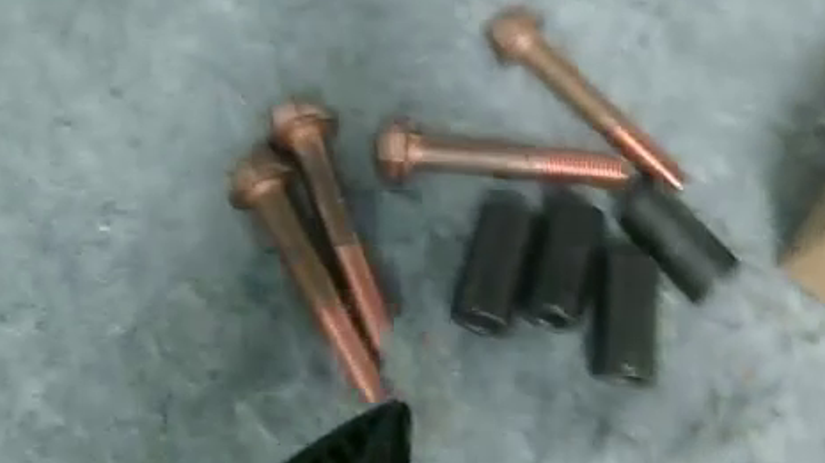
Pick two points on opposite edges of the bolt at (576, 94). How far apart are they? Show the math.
Real size ~ 7.1 cm
Endpoints: (497, 15), (660, 178)
Size in pixels = sqrt((660 - 497)**2 + (178 - 15)**2) = 231 px
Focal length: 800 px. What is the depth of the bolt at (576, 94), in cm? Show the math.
Distance from the camera = focal length * real size / size in pixels = 800 * 7.1 / 231 = 24.6 cm
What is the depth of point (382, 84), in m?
0.238
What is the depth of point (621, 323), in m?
0.210
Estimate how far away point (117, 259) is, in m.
0.210
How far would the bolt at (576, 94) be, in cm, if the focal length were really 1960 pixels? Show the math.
Distance from the camera = focal length * real size / size in pixels = 1960 * 7.1 / 231 = 60.2 cm
